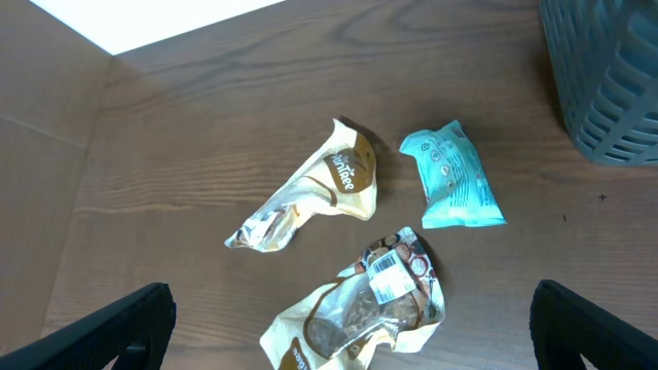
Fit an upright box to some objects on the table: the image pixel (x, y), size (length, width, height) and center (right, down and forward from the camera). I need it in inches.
teal plastic packet: [458, 191], [4.5, 2.9, 1.7], [5.0, -0.2, 13.9] in
beige brown snack wrapper: [339, 177], [7.9, 4.7, 2.6], [-0.6, 1.0, 15.4] in

